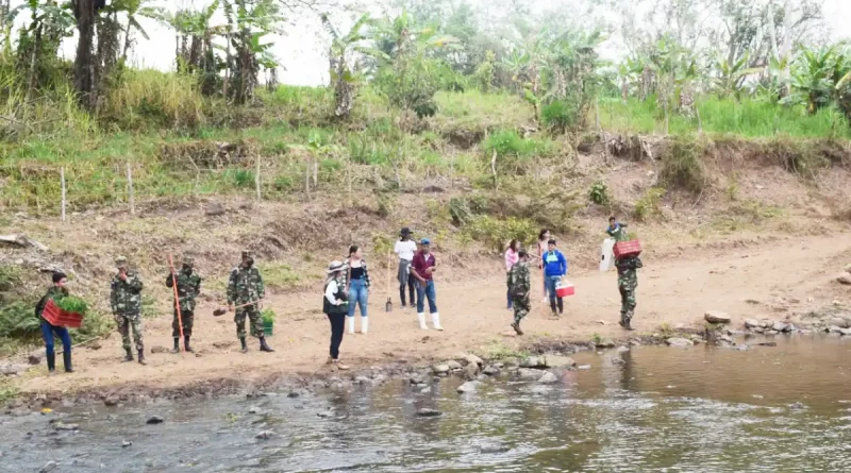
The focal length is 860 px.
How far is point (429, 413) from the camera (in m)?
10.000
